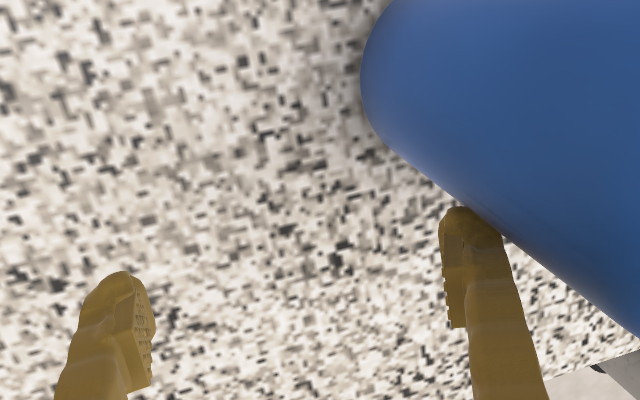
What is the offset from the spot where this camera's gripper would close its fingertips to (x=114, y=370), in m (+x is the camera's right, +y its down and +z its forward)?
(-0.040, 0.016, -0.052)

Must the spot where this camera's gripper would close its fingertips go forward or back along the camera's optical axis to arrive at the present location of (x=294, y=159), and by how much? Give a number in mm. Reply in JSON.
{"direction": "forward", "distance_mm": 56}

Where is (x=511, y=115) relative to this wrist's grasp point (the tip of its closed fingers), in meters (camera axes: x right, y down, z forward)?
(0.052, -0.044, -0.056)

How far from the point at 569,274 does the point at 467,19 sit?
0.077 meters

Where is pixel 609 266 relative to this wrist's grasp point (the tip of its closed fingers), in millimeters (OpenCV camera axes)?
(62, -12, -77)

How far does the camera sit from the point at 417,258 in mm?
265

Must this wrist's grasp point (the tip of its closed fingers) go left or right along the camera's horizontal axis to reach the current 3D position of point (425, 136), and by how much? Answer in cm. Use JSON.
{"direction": "right", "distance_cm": 4.2}

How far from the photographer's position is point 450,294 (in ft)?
0.438

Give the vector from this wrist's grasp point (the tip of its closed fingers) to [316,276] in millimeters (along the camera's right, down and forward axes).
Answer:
(7, 14, 82)

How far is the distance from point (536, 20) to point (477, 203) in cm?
5.0

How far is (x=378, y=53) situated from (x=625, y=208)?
0.126 metres

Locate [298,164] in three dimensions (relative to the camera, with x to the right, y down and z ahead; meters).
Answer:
(-0.010, -0.016, 0.229)

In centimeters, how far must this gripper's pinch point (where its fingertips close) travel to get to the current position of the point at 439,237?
4.9

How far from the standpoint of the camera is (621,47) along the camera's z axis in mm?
93

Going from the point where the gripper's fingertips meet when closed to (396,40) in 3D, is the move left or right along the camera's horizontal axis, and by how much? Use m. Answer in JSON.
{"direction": "right", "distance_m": 0.036}

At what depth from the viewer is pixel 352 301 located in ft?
0.868

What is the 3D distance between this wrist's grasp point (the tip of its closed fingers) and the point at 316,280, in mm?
85

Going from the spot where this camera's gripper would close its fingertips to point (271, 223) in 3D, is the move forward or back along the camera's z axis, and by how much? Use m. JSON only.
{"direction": "forward", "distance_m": 0.065}

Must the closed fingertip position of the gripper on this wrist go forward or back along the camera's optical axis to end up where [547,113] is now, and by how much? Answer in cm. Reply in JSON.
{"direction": "back", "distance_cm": 6.7}

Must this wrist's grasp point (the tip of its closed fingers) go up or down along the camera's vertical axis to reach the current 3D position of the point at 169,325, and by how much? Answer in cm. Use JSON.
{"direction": "down", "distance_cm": 3.6}
